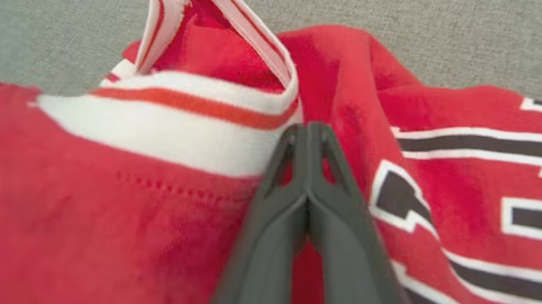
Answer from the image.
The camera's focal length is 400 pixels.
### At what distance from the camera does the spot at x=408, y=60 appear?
about 16 centimetres

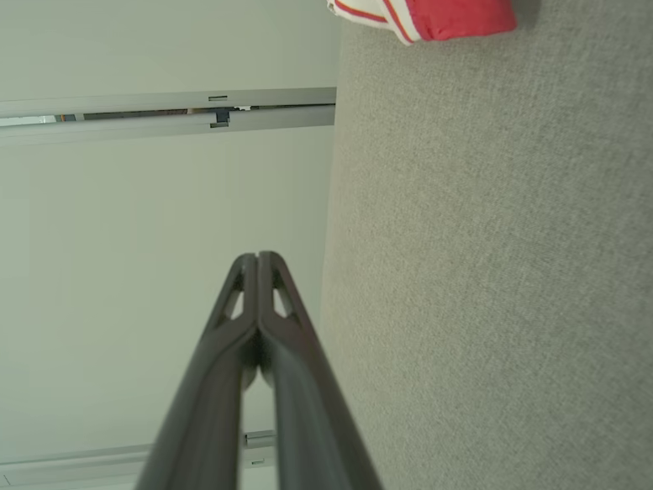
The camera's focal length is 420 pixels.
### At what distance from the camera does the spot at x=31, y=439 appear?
about 101 centimetres

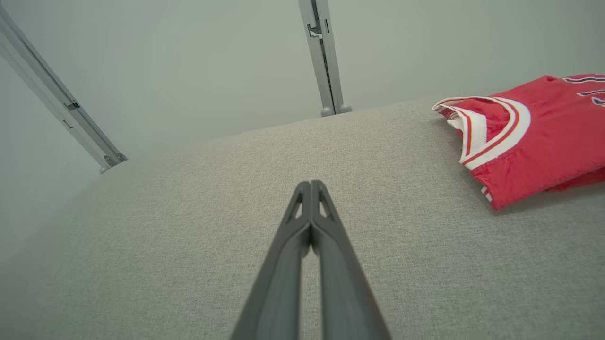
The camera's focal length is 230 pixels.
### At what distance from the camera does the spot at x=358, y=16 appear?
about 64 centimetres

